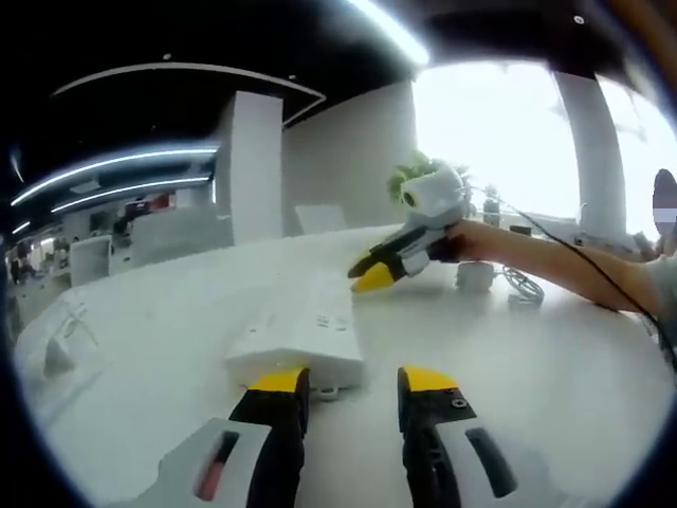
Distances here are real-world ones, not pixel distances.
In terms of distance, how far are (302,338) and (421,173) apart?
0.83 meters

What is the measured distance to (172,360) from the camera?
13.1cm

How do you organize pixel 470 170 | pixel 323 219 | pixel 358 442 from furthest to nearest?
pixel 323 219, pixel 470 170, pixel 358 442

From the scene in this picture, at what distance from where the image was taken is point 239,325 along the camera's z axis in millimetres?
185

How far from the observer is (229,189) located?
7.044ft

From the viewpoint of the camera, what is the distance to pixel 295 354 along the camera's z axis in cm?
10.8

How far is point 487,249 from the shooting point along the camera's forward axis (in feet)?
0.89

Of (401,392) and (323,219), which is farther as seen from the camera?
(323,219)

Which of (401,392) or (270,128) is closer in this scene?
(401,392)

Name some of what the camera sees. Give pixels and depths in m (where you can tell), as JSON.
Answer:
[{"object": "long white power strip", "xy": [302, 330], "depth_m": 0.129}, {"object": "white desk", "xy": [551, 369]}, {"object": "small white block", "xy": [476, 277], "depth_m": 0.276}, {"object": "potted plant", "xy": [423, 169]}, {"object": "coiled cable", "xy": [520, 288]}]

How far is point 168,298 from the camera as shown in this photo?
9.56 inches

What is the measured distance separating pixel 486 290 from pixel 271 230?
2607 millimetres

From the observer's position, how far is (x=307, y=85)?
7.170ft

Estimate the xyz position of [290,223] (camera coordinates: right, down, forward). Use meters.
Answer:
(-0.831, -0.585, 3.127)

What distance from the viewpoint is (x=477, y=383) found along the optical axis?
0.12 metres

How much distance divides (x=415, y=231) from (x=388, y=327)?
0.15 meters

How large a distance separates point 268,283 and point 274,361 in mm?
204

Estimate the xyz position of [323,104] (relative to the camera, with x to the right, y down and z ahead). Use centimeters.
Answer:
(-34.9, -224.8, 255.0)
